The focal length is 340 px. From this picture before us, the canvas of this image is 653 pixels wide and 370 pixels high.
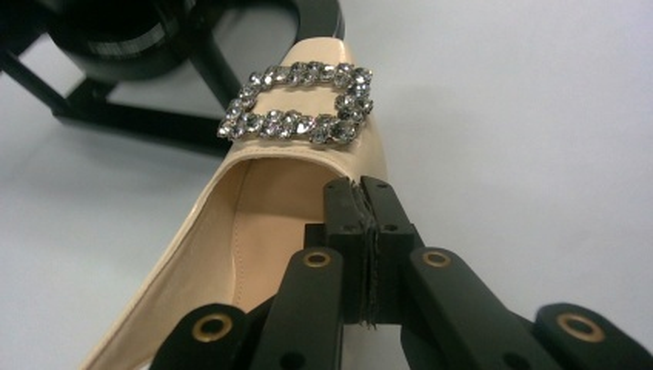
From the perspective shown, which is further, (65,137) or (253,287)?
(65,137)

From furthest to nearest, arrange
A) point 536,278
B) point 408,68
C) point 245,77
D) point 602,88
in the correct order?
point 245,77 > point 408,68 > point 602,88 > point 536,278

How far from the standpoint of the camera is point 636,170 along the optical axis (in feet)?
0.527

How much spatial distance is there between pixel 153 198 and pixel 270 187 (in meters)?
0.124

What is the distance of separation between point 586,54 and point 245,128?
21.3cm

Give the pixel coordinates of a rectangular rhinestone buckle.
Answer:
(298, 105)

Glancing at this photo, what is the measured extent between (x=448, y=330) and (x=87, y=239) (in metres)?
0.269

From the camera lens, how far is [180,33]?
0.149m

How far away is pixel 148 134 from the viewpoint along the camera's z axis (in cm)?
26.9

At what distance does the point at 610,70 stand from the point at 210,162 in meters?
0.262

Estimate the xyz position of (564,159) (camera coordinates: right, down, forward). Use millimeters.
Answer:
(125, -14, 173)

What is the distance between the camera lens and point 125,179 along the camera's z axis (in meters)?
0.264

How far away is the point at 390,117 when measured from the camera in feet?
0.718

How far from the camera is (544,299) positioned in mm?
143

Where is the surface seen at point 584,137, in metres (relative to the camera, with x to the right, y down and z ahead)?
(0.138, -0.025, 0.176)

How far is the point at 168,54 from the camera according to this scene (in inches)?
6.03

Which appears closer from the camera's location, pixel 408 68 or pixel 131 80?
pixel 131 80

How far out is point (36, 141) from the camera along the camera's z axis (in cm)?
33.0
